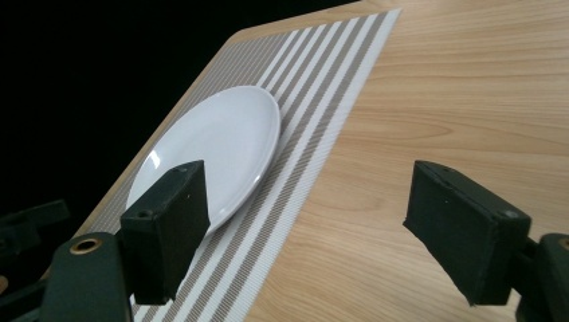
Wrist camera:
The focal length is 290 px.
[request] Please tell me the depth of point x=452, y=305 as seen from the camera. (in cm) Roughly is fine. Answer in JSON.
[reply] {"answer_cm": 14}
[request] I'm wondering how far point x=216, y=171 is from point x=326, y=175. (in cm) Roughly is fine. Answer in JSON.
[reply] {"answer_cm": 13}
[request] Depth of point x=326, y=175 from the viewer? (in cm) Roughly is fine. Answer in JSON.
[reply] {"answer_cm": 22}
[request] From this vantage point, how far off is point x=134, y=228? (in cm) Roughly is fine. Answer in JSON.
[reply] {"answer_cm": 6}
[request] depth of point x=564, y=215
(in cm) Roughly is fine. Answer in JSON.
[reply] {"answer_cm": 14}
